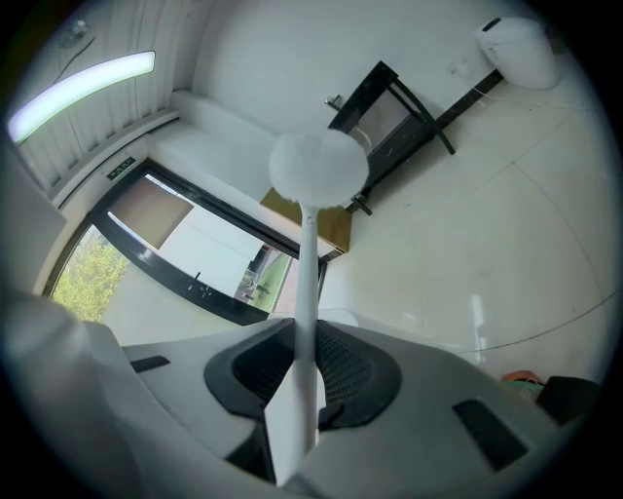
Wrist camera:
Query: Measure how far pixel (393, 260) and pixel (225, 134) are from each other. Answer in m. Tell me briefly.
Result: 2.2m or so.
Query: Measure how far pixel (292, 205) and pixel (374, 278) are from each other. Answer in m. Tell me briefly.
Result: 1.1m or so.
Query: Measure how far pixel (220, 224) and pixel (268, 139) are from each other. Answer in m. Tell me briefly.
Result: 1.1m or so.
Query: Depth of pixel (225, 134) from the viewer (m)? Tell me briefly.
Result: Roughly 1.4m from the viewpoint.
